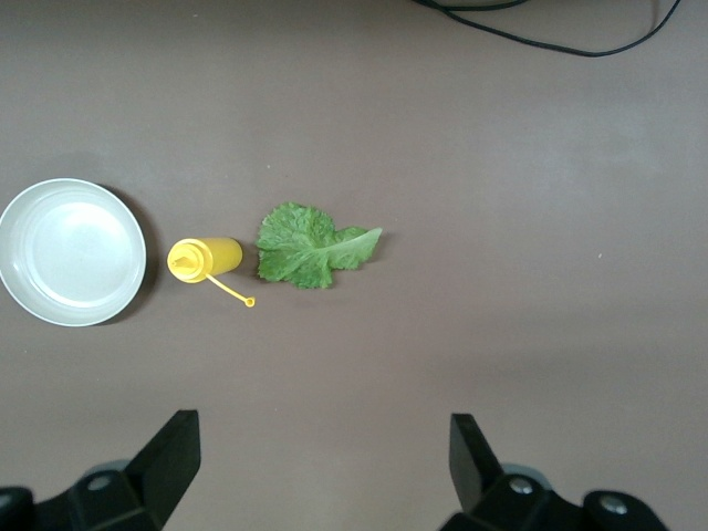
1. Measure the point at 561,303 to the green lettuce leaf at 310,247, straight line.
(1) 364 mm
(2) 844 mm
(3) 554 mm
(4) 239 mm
(1)
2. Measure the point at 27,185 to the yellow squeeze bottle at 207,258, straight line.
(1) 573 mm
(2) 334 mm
(2)
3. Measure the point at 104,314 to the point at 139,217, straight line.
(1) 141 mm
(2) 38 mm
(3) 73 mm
(1)
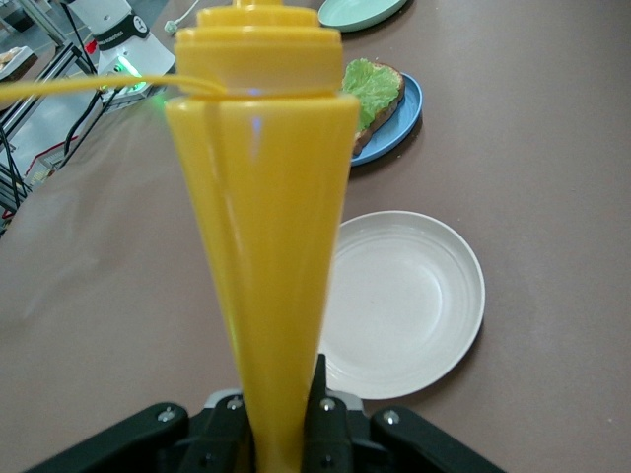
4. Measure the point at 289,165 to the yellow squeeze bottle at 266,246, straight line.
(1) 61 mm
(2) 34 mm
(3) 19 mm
(3)
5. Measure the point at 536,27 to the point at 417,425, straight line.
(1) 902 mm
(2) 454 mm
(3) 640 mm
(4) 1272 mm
(3)
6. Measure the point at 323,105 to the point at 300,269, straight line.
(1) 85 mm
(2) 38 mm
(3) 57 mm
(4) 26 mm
(2)
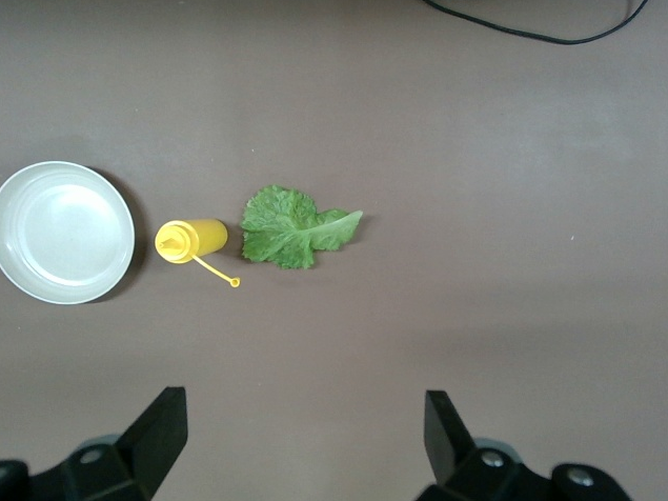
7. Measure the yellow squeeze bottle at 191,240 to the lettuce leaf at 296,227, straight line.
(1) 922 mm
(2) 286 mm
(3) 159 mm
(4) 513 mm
(3)
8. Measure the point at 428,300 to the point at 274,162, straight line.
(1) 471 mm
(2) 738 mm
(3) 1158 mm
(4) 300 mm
(4)
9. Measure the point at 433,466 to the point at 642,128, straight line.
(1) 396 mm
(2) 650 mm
(2)
